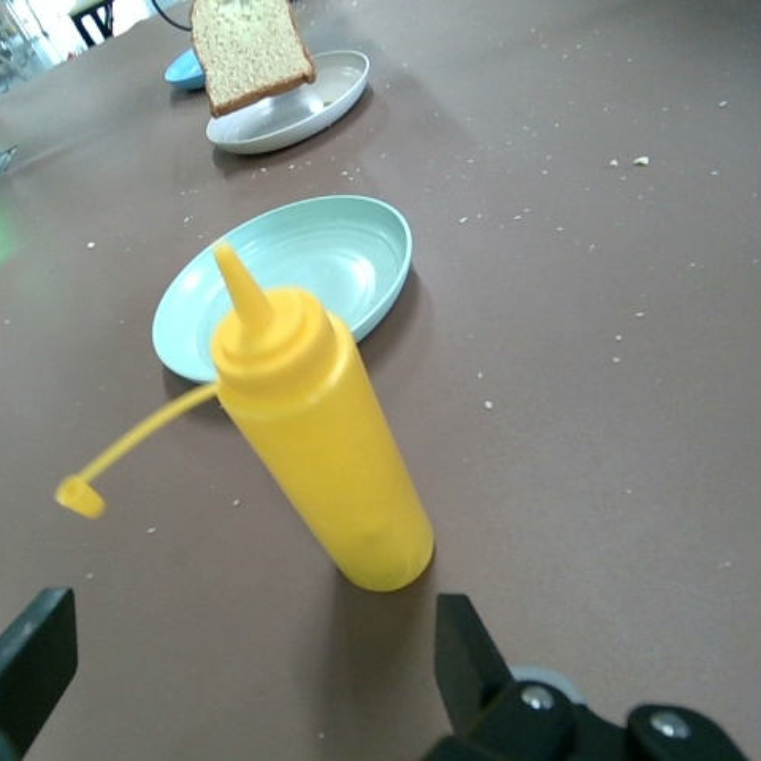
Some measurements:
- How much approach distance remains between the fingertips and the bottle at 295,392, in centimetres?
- about 2.3 centimetres
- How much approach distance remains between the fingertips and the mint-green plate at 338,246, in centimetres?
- about 32.5 centimetres
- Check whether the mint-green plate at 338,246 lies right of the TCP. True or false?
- true
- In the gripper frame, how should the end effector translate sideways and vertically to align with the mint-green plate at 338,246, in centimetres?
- 4.2 centimetres right; 12.8 centimetres up
